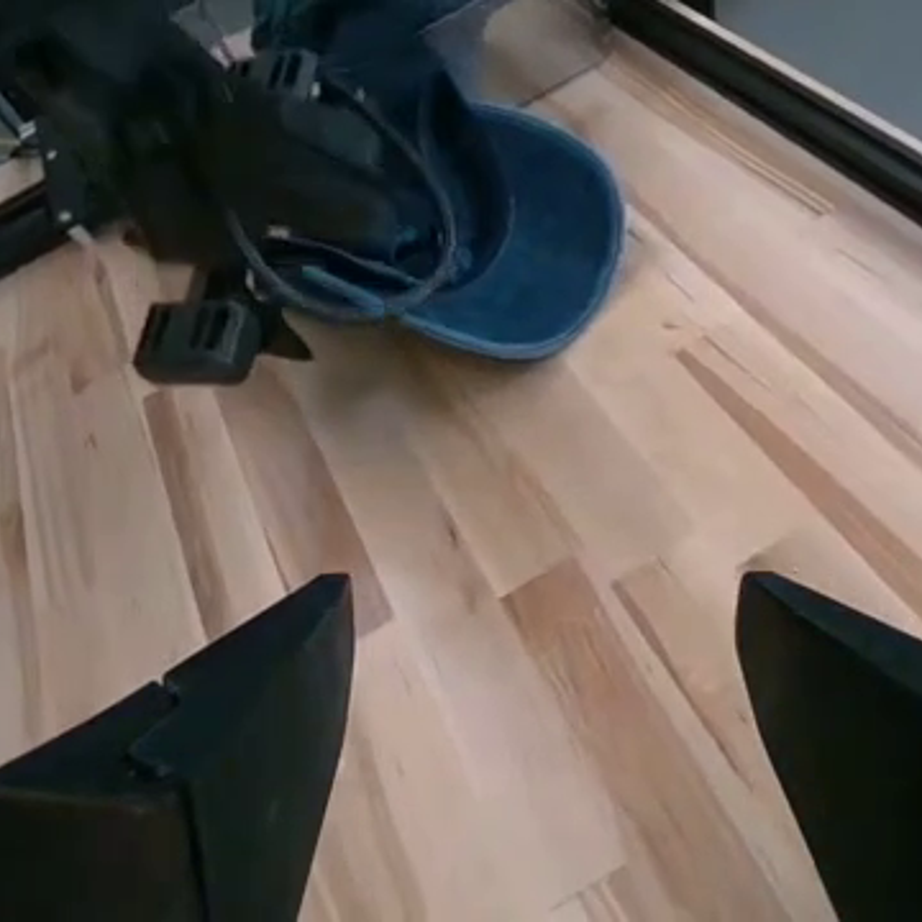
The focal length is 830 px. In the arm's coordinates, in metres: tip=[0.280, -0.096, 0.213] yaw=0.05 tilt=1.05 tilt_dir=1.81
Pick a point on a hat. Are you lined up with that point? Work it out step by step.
Hat: at (526, 180)
Spot straight below the gripper: (726, 913)
Error right in the picture ≈ -0.044 m
Error up in the picture ≈ 0.366 m
Picture right, in the arm's axes = (cos(yaw), sin(yaw)) = (cos(0.05), sin(0.05)) = (0.999, 0.050)
Picture up, in the arm's axes = (-sin(yaw), cos(yaw)) = (-0.050, 0.999)
Move = error right × picture right + error up × picture up = -0.044 × (0.999, 0.050) + 0.366 × (-0.050, 0.999) = (-0.062, 0.363) m
Goal = tip + move = (0.280, -0.096) + (-0.062, 0.363) = (0.218, 0.267) m
Length of the move = √((-0.062)² + 0.363²) = 0.368 m
Lined up (within 0.02 m)? 0.368 ≥ 0.02, so no
